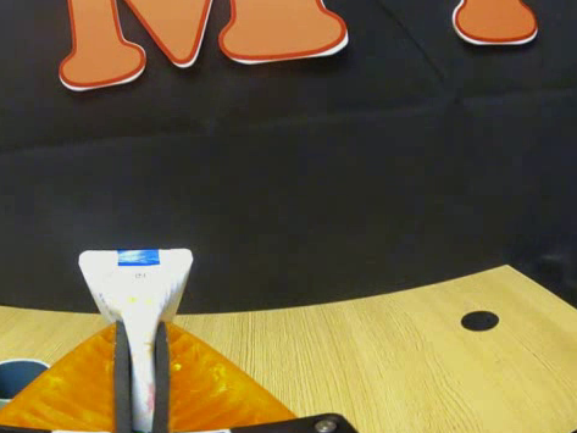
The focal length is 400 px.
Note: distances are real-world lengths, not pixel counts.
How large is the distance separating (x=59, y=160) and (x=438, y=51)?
52.6 cm

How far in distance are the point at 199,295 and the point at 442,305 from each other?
1.174 feet

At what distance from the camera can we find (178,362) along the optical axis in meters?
0.12

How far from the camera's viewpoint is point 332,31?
15.89 inches

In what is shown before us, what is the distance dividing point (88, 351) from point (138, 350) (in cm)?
1.7

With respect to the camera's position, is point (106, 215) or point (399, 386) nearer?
point (399, 386)

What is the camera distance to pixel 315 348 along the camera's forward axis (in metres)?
0.47

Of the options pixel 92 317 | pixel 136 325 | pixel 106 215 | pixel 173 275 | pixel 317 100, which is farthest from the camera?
pixel 92 317

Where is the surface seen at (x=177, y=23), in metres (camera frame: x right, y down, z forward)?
(-0.115, -0.253, 0.388)

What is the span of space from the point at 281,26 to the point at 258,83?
82 mm

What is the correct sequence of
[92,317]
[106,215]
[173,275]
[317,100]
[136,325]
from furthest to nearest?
[92,317] → [106,215] → [317,100] → [173,275] → [136,325]

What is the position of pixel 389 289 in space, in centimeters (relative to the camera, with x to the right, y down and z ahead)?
(16.1, 12.6, 57.6)

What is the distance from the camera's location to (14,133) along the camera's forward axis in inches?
16.94

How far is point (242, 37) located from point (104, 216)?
1.061ft

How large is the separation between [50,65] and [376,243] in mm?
516

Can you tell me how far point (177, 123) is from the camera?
444 mm

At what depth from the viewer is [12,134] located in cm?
43.1

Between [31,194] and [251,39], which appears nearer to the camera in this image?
[251,39]

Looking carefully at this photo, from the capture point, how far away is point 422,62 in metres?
0.43

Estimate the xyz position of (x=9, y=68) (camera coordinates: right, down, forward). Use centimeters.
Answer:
(-36.8, -22.7, 39.1)

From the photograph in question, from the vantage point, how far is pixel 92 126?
0.44 metres

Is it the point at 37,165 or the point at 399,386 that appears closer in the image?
the point at 399,386

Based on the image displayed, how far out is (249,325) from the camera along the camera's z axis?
53.5 cm
